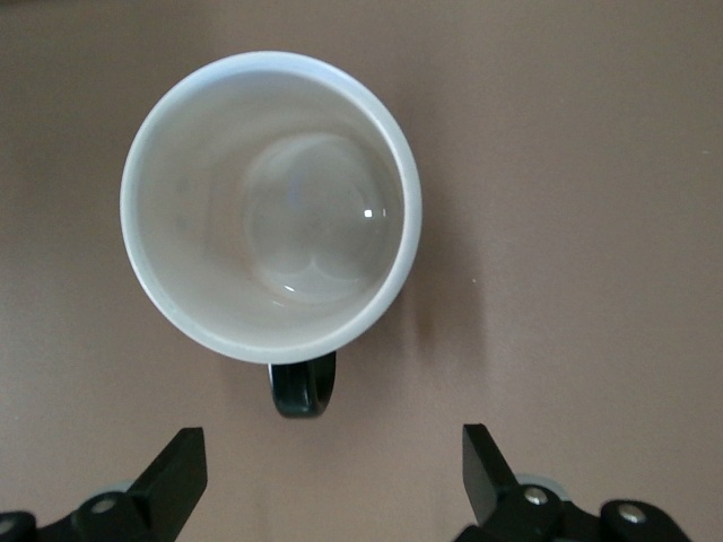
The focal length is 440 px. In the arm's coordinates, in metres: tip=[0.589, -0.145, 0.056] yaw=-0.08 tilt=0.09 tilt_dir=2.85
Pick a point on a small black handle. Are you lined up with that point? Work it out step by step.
Small black handle: at (302, 386)
Going straight down, the gripper lands at: (352, 376)
Gap right in the picture ≈ -0.011 m
Gap up in the picture ≈ 0.020 m (as if seen from straight overhead; perspective puts the point's pixel below the landing spot)
Picture right, in the arm's axes = (cos(yaw), sin(yaw)) = (cos(-0.08), sin(-0.08)) = (0.997, -0.080)
Picture up, in the arm's axes = (-sin(yaw), cos(yaw)) = (0.080, 0.997)
Move = gap right × picture right + gap up × picture up = -0.011 × (0.997, -0.080) + 0.020 × (0.080, 0.997) = (-0.009, 0.021) m
Goal = tip + move = (0.589, -0.145) + (-0.009, 0.021) = (0.580, -0.124) m
Length of the move = √((-0.009)² + 0.021²) = 0.023 m
Lined up (within 0.02 m)? 0.023 ≥ 0.02, so no
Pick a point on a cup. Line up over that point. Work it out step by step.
Cup: at (272, 198)
Going straight down, the gripper lands at: (352, 376)
Gap right in the picture ≈ -0.038 m
Gap up in the picture ≈ 0.091 m
Picture right, in the arm's axes = (cos(yaw), sin(yaw)) = (cos(-0.08), sin(-0.08)) = (0.997, -0.080)
Picture up, in the arm's axes = (-sin(yaw), cos(yaw)) = (0.080, 0.997)
Move = gap right × picture right + gap up × picture up = -0.038 × (0.997, -0.080) + 0.091 × (0.080, 0.997) = (-0.031, 0.094) m
Goal = tip + move = (0.589, -0.145) + (-0.031, 0.094) = (0.558, -0.051) m
Length of the move = √((-0.031)² + 0.094²) = 0.099 m
Lined up already (within 0.02 m)? 0.099 ≥ 0.02, so no
